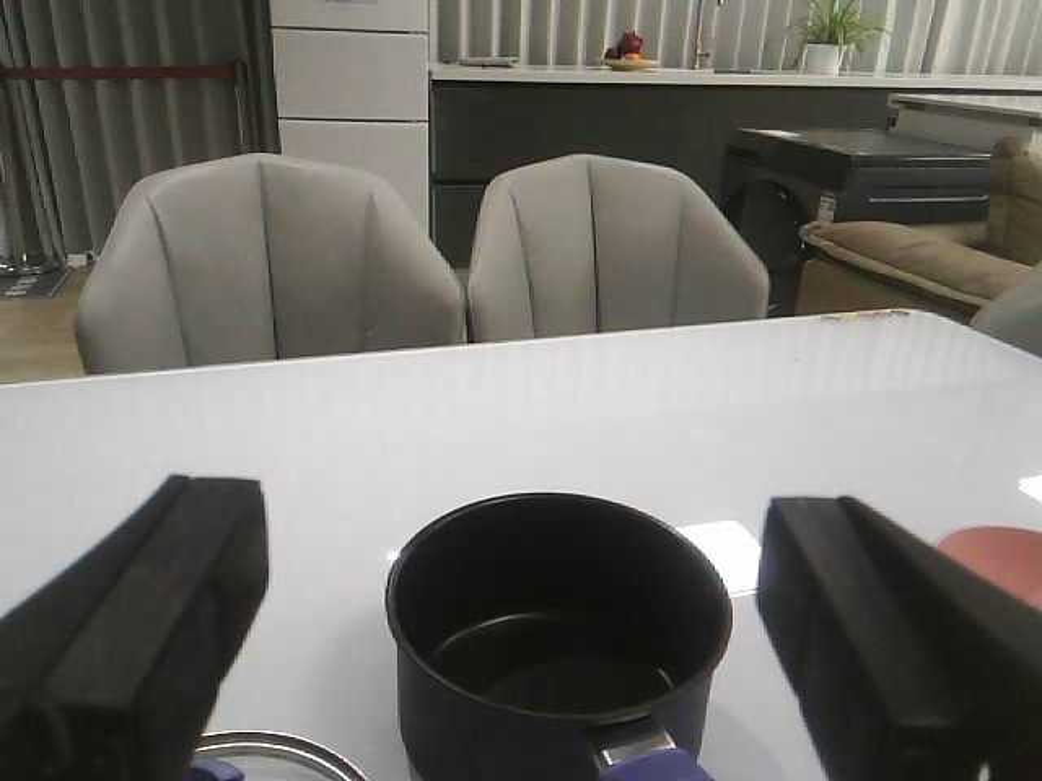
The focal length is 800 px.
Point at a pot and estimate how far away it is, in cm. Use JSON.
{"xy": [559, 633], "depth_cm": 48.5}
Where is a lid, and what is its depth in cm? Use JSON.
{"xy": [279, 755], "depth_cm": 40.1}
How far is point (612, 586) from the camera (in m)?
0.473
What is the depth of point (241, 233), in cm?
111.7
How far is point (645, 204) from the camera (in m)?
1.283
